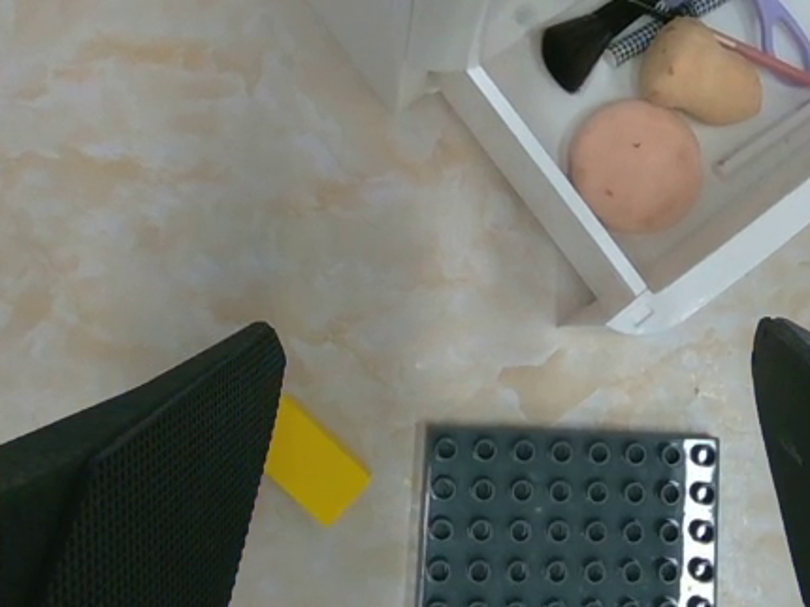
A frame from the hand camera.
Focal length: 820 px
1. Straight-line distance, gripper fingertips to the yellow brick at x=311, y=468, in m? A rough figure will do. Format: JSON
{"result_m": 0.19}
